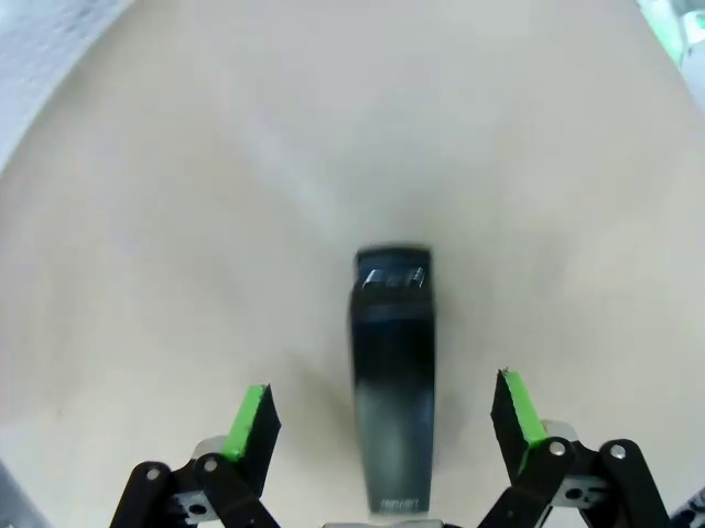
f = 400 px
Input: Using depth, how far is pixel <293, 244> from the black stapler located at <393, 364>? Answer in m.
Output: Around 0.078 meters
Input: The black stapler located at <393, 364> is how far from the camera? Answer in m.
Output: Around 0.126 meters
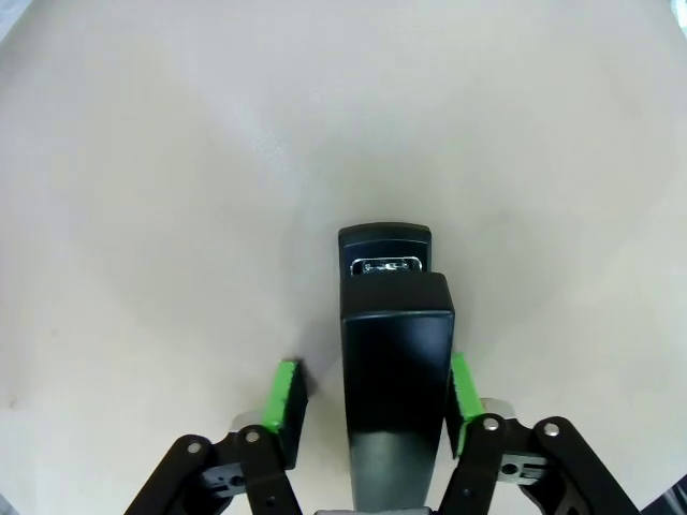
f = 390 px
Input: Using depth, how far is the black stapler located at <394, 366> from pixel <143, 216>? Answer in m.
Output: Around 0.115 meters
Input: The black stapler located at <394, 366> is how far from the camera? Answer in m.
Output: Around 0.098 meters
